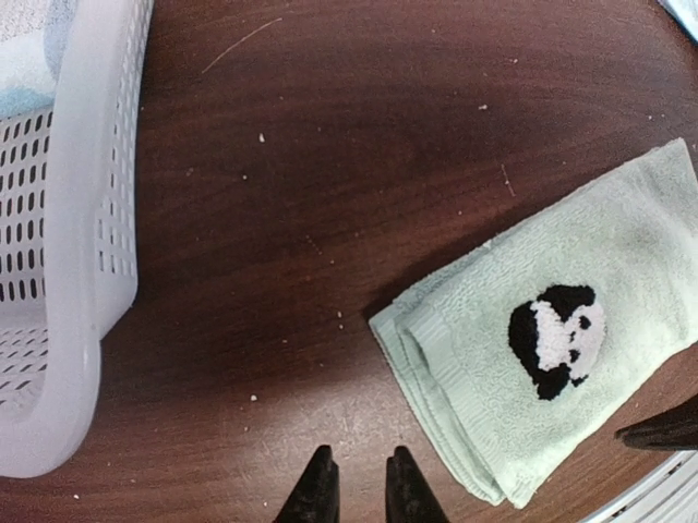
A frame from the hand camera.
Q1. Which object has the greater depth, the surface at (125,134) or the surface at (551,72)?
A1. the surface at (551,72)

Q2. Please report the distance between the lens and the surface at (449,36). Round it. Say it as you would aloud.
A2. eighteen centimetres

Q3. Where along the depth axis is the surface at (524,94), counting from the camera? Round it. Say it as you would aloud.
A3. nineteen centimetres

